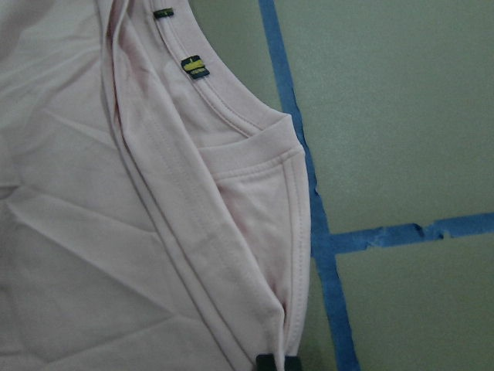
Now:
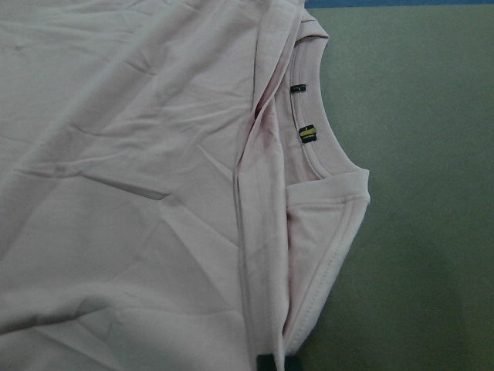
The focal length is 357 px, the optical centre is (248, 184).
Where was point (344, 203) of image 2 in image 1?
moved
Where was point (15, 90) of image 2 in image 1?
out of view
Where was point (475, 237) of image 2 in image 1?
out of view
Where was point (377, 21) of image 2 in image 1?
out of view
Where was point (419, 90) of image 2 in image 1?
out of view
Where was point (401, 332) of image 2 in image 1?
out of view
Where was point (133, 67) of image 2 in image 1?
out of view
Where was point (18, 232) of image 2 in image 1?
out of view
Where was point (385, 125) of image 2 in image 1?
out of view
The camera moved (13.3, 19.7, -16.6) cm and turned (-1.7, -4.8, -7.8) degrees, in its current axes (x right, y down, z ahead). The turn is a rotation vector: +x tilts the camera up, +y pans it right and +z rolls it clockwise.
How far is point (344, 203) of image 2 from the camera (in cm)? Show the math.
In image 1: it moved, so can't triangulate
Estimated depth ≈ 23.1 cm
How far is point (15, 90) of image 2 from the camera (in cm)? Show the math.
In image 1: out of view, so can't triangulate
Estimated depth ≈ 30.7 cm
